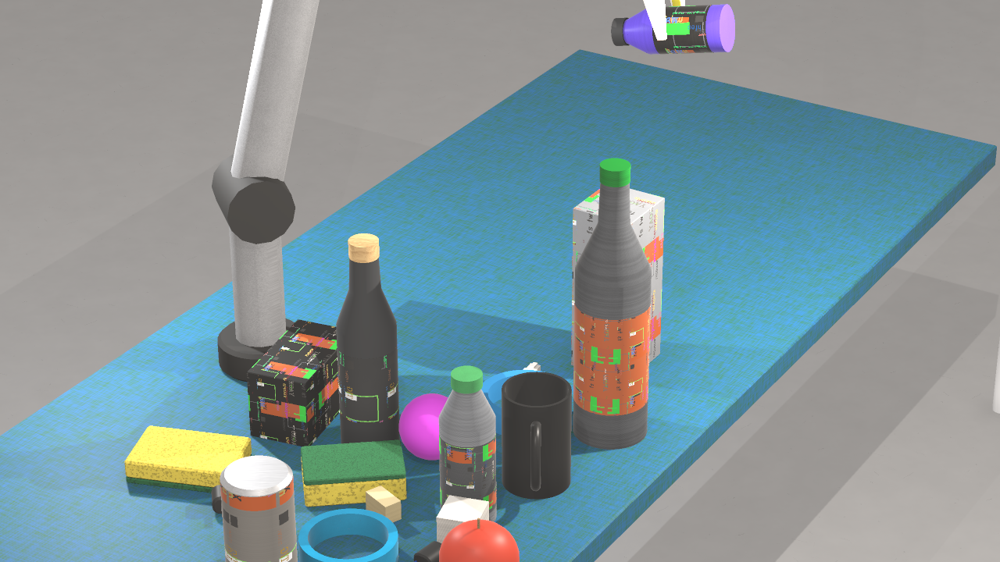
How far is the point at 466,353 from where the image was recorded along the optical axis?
2655mm

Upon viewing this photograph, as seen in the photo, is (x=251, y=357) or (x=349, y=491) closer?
(x=349, y=491)

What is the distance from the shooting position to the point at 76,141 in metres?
4.821

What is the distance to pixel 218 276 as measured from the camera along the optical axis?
432.1 cm

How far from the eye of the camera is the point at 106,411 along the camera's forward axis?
2550 mm

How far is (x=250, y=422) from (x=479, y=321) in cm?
33.2

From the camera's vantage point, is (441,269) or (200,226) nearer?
(441,269)

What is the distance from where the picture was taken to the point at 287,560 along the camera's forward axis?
2242 millimetres

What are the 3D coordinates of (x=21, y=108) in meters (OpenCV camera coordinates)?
(-0.968, -0.348, 4.961)

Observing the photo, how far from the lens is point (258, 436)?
98.54 inches

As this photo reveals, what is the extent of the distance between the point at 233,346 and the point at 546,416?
412 millimetres

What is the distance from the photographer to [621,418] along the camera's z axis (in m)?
2.465

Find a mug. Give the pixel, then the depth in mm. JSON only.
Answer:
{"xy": [536, 435], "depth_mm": 2339}

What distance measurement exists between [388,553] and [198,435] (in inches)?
11.24

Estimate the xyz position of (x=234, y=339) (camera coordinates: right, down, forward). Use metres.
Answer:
(-0.282, 0.063, 2.612)

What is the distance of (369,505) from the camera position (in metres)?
2.378

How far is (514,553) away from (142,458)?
418mm

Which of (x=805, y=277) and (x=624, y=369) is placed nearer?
(x=624, y=369)
